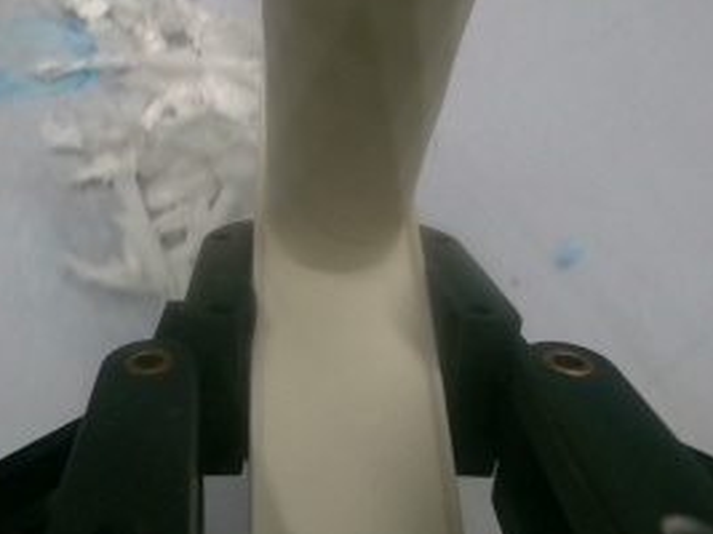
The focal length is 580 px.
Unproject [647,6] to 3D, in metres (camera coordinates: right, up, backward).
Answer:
(0.137, 0.124, -0.292)

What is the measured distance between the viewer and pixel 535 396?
0.07m

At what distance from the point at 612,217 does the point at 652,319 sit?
0.04 meters

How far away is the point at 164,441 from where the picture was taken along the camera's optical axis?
58 millimetres

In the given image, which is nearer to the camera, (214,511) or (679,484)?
(679,484)

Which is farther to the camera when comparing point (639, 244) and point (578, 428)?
point (639, 244)

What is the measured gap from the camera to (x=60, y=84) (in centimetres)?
20.2

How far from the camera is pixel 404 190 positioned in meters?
0.09

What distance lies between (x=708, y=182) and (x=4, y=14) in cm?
28.6

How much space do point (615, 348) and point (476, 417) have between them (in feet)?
0.43

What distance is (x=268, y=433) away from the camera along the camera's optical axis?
3.05 inches

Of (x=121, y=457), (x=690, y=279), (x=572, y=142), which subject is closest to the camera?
(x=121, y=457)

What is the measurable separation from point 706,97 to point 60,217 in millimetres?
267

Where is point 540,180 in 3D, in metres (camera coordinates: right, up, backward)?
(0.068, 0.033, -0.227)

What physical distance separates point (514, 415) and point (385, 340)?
2.0 centimetres

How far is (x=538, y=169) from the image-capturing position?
0.23m

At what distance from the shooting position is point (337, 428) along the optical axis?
0.258 feet

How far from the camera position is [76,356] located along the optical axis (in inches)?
6.28

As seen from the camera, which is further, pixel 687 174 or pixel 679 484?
pixel 687 174

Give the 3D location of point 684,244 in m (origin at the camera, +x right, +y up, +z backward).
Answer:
(0.117, 0.008, -0.226)

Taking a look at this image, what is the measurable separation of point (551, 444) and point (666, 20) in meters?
0.29

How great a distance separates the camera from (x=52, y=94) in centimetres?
20.0

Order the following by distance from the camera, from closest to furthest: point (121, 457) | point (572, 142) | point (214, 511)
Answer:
point (121, 457) < point (214, 511) < point (572, 142)
